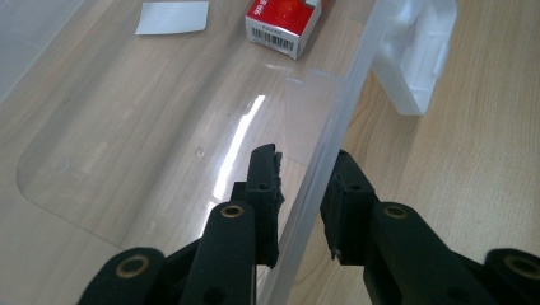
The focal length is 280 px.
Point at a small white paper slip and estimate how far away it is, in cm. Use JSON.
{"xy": [167, 17], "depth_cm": 21.0}
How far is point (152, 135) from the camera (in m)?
0.181
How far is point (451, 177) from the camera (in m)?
0.167
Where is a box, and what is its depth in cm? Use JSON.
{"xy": [280, 19], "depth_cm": 17.7}
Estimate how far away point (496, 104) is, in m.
0.182
